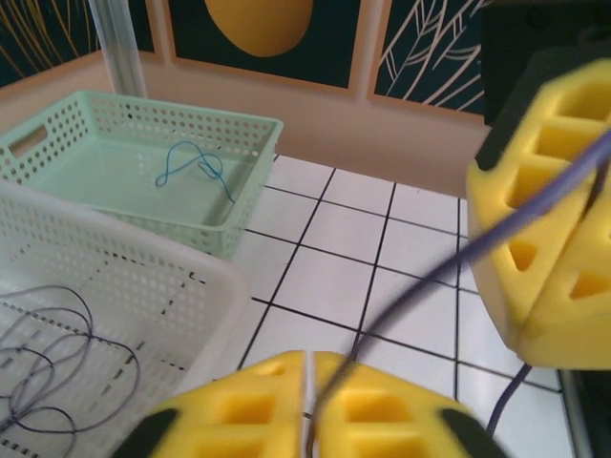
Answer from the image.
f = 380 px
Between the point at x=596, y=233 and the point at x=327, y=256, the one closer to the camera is the point at x=596, y=233.
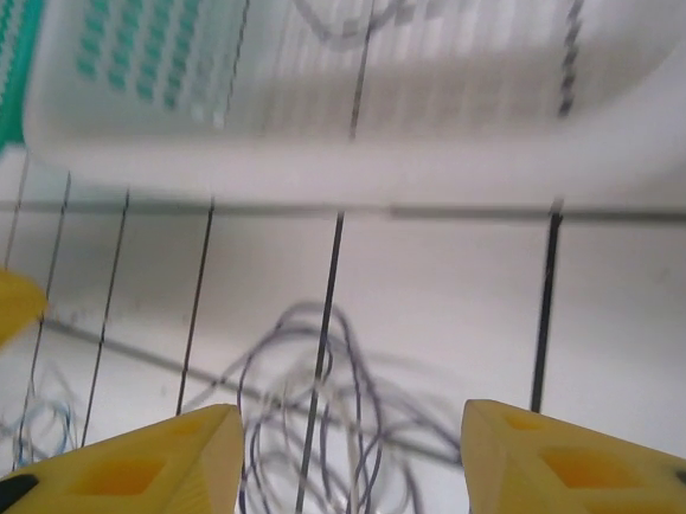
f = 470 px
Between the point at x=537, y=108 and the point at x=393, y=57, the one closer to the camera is the point at x=537, y=108.
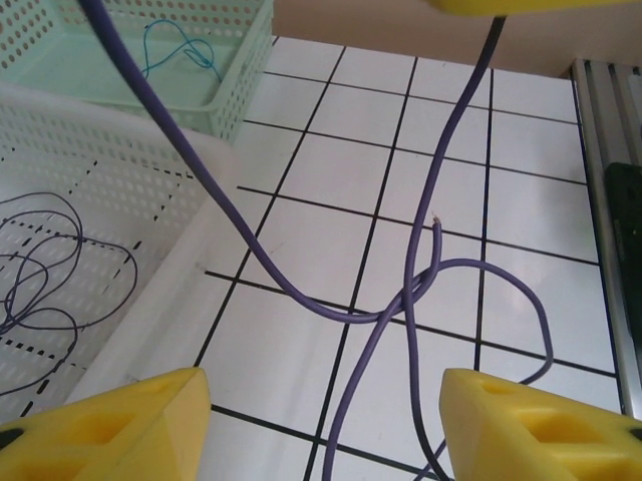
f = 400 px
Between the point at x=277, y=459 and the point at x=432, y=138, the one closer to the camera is the point at x=277, y=459.
